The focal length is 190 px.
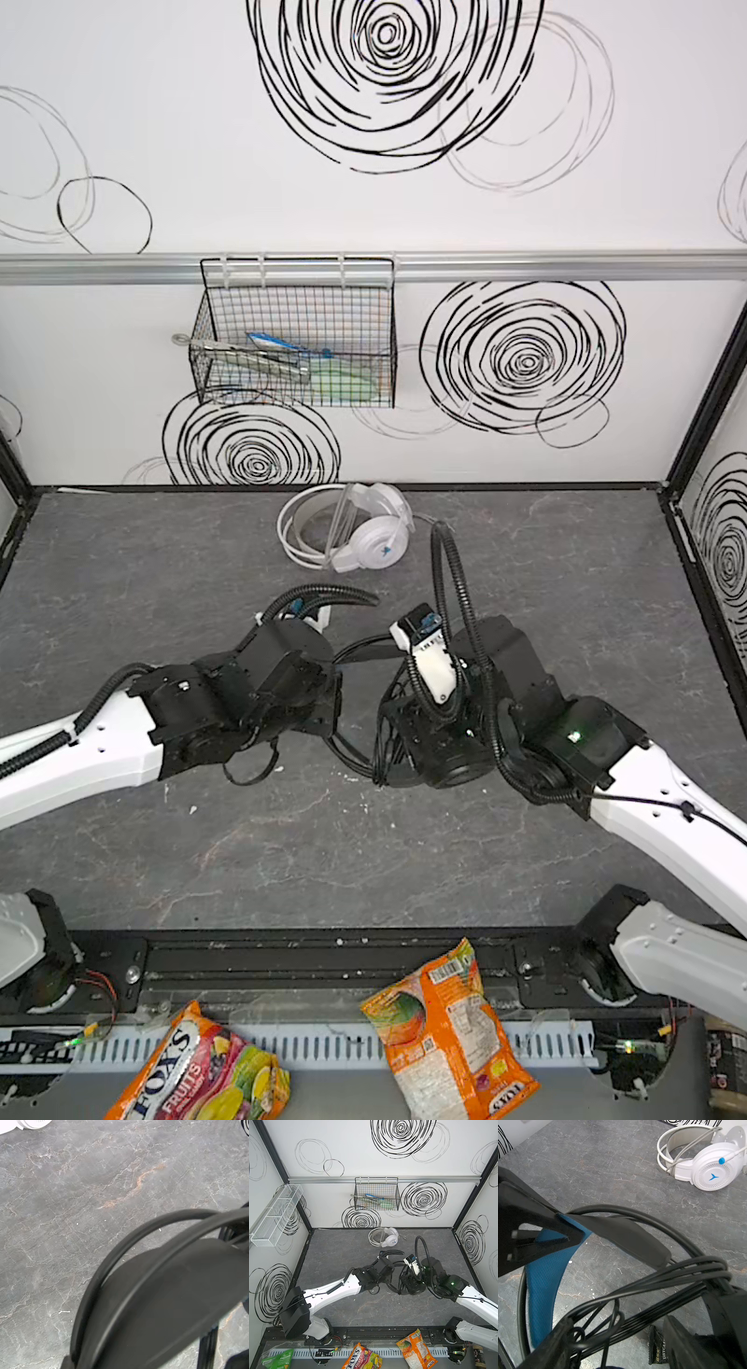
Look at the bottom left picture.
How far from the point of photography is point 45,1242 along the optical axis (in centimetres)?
25.7

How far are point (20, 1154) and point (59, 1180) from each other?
0.235 ft

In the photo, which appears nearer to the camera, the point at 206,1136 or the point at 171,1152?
the point at 171,1152

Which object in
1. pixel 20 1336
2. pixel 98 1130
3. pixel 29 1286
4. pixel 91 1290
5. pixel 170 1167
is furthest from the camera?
pixel 170 1167

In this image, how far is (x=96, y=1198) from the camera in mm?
315

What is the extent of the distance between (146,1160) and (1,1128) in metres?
0.255

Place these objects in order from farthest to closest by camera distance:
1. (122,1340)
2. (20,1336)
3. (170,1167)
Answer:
(170,1167) > (20,1336) > (122,1340)

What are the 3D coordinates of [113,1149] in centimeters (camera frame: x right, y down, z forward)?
(-2.5, -16.1, 36.3)

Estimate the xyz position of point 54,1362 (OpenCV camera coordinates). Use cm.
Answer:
(-8.6, 13.7, 21.7)

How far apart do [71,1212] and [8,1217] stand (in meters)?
0.093

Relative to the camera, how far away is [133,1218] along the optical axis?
33.5 centimetres

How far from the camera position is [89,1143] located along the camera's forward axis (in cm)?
34.4

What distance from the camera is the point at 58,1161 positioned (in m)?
0.305

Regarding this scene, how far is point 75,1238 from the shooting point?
27.8 cm

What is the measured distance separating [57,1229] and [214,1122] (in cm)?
45.3

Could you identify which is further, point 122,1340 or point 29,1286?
point 29,1286

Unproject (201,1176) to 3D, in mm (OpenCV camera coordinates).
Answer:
(147, -125, 439)

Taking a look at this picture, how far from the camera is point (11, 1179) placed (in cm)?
26.0

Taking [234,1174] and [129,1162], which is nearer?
[129,1162]

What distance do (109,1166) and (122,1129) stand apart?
0.092 m

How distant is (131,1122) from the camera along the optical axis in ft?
1.328

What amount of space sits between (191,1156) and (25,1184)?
340 mm

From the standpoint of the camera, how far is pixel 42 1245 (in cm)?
25.3
